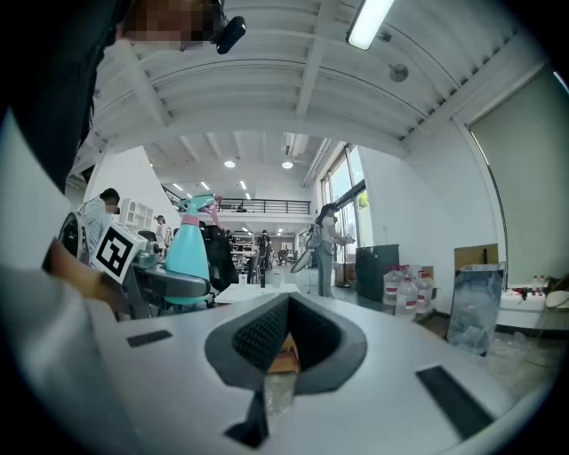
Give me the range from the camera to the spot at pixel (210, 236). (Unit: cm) The distance from the camera to the spot at pixel (210, 236) is 145cm.
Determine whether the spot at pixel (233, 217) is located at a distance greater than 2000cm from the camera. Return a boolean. false
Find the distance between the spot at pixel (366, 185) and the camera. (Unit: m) Relative to the camera, the spot at pixel (366, 185) sits at a depth of 3.00m.
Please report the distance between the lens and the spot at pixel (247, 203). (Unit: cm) Along the camera's viewing axis, the spot at pixel (247, 203) is 696cm out.
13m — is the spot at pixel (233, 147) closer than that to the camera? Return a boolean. true
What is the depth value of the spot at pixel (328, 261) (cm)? From the lens, the spot at pixel (328, 261) is about 196cm away.
